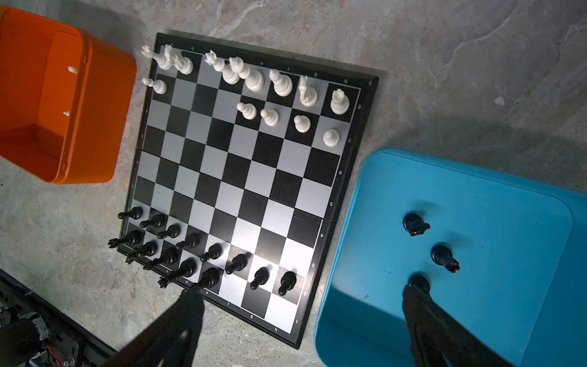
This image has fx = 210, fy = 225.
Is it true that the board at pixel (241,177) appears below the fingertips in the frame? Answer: no
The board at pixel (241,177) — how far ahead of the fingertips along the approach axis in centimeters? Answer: 15.3
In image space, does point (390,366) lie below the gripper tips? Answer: yes
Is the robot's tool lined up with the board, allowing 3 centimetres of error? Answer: no
